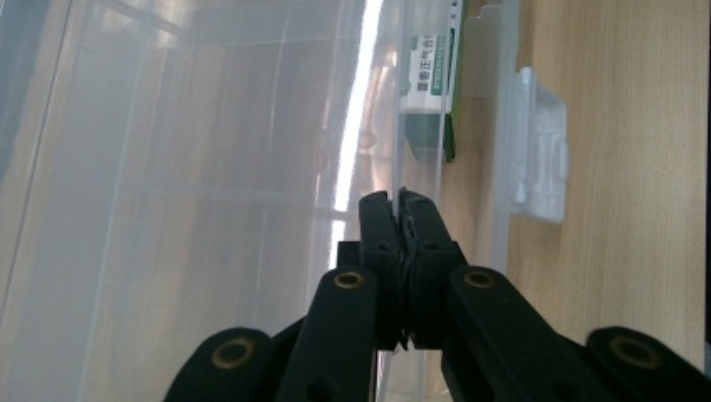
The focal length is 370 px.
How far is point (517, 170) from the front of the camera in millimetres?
159

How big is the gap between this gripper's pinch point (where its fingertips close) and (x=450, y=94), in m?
0.092

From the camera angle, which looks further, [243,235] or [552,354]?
[243,235]

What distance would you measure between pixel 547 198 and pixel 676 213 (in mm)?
106

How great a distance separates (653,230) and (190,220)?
12.61 inches

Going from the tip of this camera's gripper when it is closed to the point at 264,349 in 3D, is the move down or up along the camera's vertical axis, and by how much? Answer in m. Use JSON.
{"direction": "down", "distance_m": 0.017}

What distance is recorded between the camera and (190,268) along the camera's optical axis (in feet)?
0.926

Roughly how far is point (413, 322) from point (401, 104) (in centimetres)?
12.4

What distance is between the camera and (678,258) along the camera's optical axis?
220 mm

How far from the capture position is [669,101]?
0.234 meters

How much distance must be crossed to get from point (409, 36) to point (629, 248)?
189 millimetres

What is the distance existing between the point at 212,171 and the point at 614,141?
0.285 meters

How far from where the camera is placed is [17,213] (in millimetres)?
361

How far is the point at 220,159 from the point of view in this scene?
277 millimetres

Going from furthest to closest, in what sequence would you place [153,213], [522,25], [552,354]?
[153,213]
[522,25]
[552,354]

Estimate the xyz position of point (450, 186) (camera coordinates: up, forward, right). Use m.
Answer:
(0.010, 0.261, 0.067)

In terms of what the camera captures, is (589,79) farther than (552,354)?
Yes

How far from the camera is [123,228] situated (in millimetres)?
297

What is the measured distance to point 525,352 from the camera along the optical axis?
5.4 centimetres

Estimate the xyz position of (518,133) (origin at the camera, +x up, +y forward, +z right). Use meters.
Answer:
(0.030, 0.160, 0.072)

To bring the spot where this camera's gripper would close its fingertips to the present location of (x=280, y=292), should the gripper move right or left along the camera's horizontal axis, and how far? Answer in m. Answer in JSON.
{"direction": "left", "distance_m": 0.063}

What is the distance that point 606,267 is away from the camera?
0.229 m

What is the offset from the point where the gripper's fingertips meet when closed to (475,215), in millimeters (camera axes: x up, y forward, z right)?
(-3, 140, 73)

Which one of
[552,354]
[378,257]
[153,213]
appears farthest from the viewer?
[153,213]

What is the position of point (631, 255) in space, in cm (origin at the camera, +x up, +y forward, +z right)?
(-3.4, 22.6, 17.2)

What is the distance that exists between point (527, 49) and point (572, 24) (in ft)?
0.112

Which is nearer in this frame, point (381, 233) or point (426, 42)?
point (381, 233)
